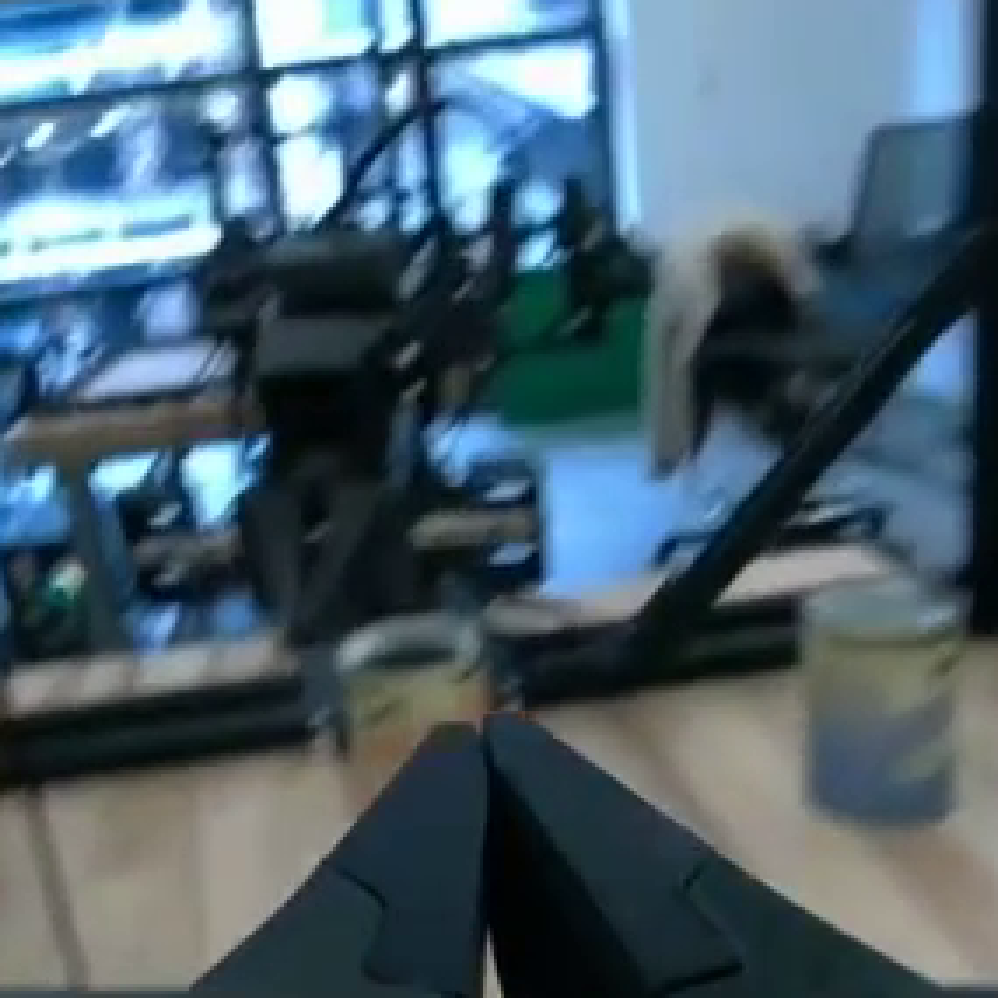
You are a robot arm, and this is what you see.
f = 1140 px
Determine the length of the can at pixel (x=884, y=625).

0.110 metres

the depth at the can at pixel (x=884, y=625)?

0.482 metres

